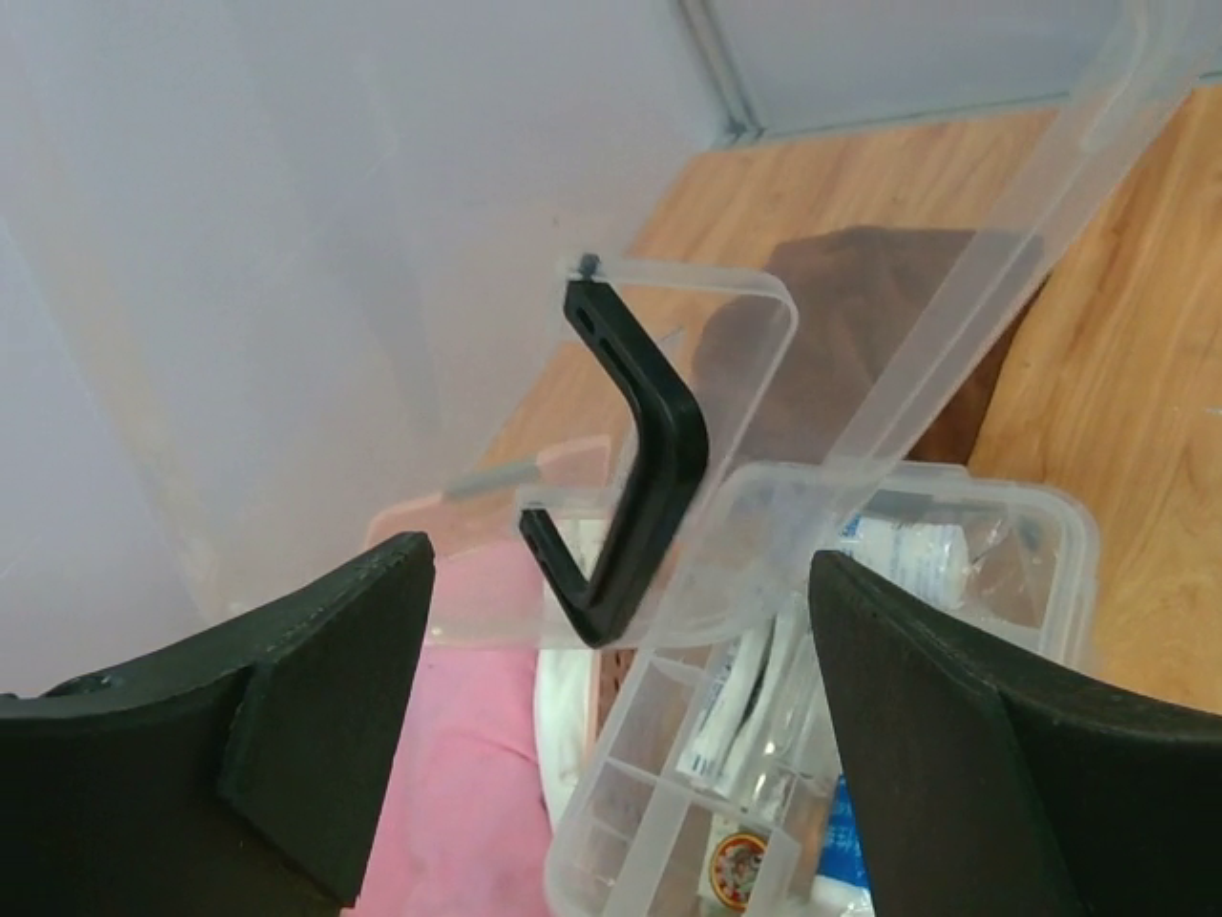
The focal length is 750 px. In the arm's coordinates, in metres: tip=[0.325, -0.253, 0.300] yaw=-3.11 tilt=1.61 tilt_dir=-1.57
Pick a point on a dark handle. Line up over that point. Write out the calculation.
Dark handle: at (600, 602)
Spot straight below the gripper: (936, 884)
Offset right in the image: about -0.002 m
Offset up in the image: about -0.011 m (measured parallel to the ground, though from here the point appears above the landing spot)
Image right, in the arm's axes = (cos(yaw), sin(yaw)) = (cos(-3.11), sin(-3.11)) = (-1.000, -0.032)
Image up, in the arm's axes = (-sin(yaw), cos(yaw)) = (0.032, -1.000)
Move = offset right * image right + offset up * image up = -0.002 * (-1.000, -0.032) + (-0.011) * (0.032, -1.000) = (0.002, 0.011) m
New position = tip + move = (0.325, -0.253) + (0.002, 0.011) = (0.327, -0.242) m
Length of the move = sqrt(0.002^2 + 0.011^2) = 0.011 m
Lined up already (within 0.02 m)? 0.011 < 0.02, so yes
